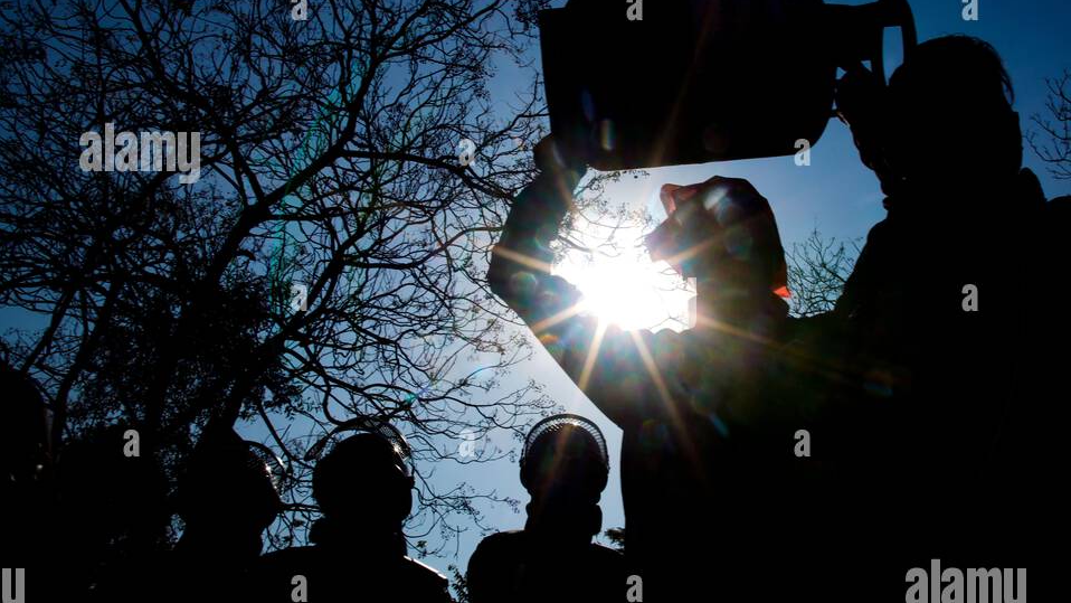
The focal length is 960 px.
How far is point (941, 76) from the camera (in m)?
1.350
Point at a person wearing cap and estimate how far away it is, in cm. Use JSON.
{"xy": [694, 442], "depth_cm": 136.5}
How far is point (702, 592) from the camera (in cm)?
136.7
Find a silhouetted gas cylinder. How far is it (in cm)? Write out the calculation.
Pixel: (703, 64)
Opposite edges: (547, 87), (912, 35)
Apparent span = √((912 - 547)² + (87 - 35)²) = 369 px
True span ≈ 59.4 cm
Distance = focal length · true span / apparent span = 960 · 59.4 / 369 = 154.5 cm
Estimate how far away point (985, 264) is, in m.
1.214
